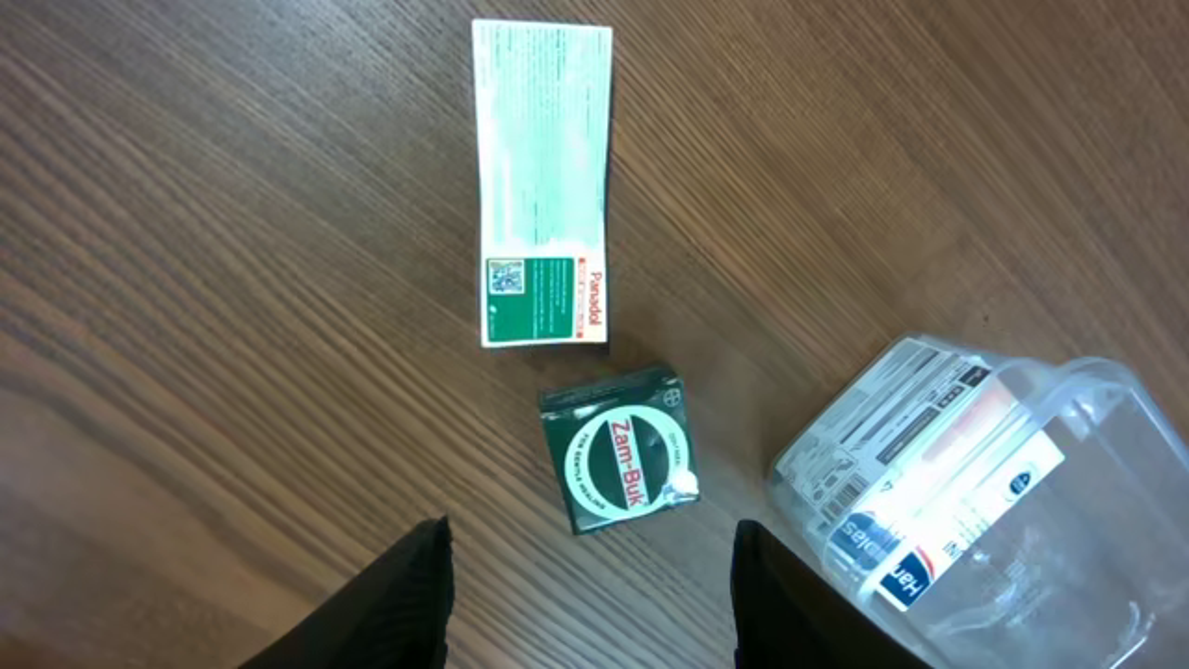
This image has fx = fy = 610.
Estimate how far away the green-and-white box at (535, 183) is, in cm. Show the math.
Actual span ≈ 4.7 cm
Opposite edges: (480, 183), (604, 183)
Apparent span = 604 - 480 = 124 px
Depth = focal length * actual span / apparent span = 610 * 4.7 / 124 = 23.1 cm
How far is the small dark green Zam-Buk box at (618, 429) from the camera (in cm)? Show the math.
Actual span ≈ 6.3 cm
Opposite edges: (607, 382), (639, 516)
Apparent span = sqrt((639 - 607)^2 + (516 - 382)^2) = 138 px
Depth = focal length * actual span / apparent span = 610 * 6.3 / 138 = 27.8 cm
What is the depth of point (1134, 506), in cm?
35.5
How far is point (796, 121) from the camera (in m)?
0.267
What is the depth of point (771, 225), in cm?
27.6
